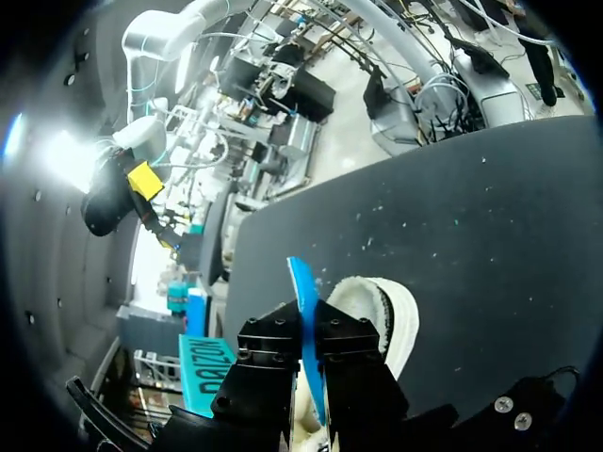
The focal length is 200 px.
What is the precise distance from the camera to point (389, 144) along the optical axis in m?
0.865

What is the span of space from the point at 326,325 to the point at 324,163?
1.766 metres

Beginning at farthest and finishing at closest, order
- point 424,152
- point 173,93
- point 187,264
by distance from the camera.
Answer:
point 173,93 → point 187,264 → point 424,152

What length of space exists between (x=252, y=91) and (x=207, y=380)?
7.701ft

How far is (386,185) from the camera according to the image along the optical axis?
20.7 cm

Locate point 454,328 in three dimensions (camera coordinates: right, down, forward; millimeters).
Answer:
(116, 76, 110)

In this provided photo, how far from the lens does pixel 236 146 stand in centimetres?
373.2

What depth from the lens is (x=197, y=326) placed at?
1.144m

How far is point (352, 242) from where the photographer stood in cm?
23.0

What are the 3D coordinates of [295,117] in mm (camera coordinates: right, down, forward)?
(-123, -1188, 1831)

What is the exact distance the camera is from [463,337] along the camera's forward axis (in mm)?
101

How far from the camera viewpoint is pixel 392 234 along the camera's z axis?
0.614 feet

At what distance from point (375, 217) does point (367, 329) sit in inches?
6.01

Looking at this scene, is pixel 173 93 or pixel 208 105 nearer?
pixel 208 105

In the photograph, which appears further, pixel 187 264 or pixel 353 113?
pixel 187 264

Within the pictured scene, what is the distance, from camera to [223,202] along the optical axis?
1.222 m

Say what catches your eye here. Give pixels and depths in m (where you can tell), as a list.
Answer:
- cream shoe (382, 305): 0.127 m
- thin blue insole (300, 283)

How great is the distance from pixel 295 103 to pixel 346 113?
1.844 ft
